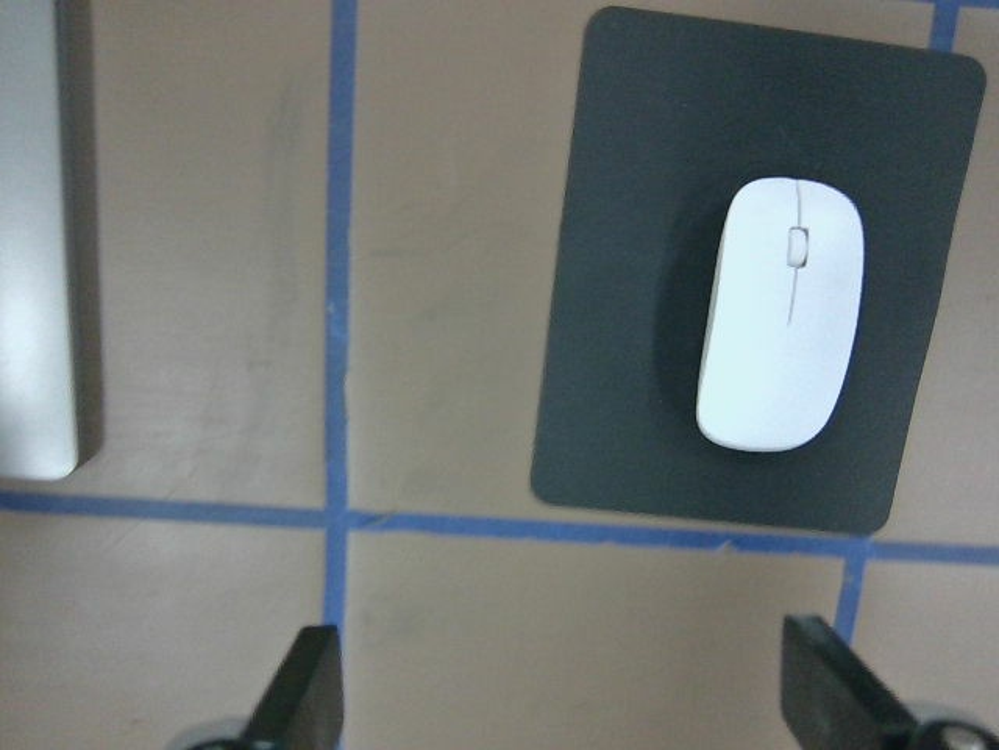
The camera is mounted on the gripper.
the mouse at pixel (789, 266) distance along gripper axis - 0.14 meters.
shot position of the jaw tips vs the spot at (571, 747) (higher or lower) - Higher.
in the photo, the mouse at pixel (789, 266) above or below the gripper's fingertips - Above.
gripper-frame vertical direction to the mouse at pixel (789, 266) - Up.
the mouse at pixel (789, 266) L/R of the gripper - Right.
